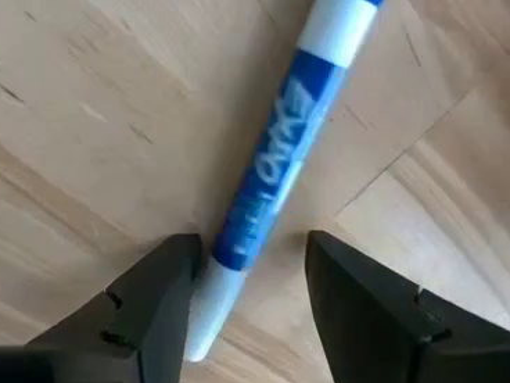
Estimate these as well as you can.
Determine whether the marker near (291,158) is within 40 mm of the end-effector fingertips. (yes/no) yes
